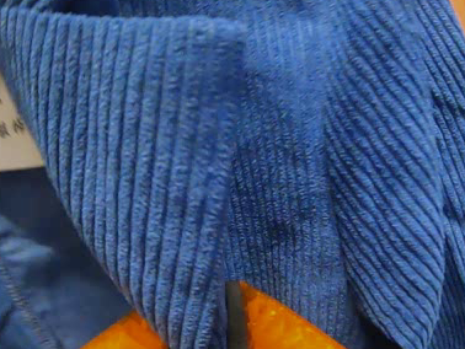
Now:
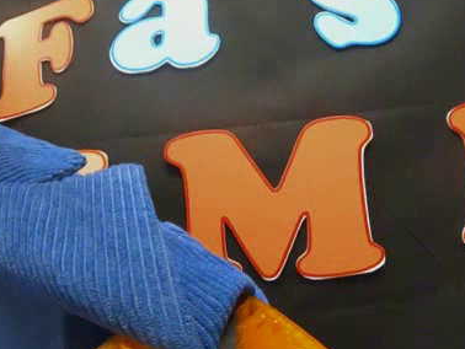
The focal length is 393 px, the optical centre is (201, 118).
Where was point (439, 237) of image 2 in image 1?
out of view
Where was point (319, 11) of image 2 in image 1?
out of view
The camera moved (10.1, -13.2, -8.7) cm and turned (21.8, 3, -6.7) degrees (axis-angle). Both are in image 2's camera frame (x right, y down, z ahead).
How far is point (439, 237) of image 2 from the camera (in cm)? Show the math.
In image 1: out of view, so can't triangulate
Depth by eye ≈ 53.5 cm
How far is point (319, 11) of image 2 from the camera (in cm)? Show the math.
In image 1: out of view, so can't triangulate
Depth by eye ≈ 74.7 cm
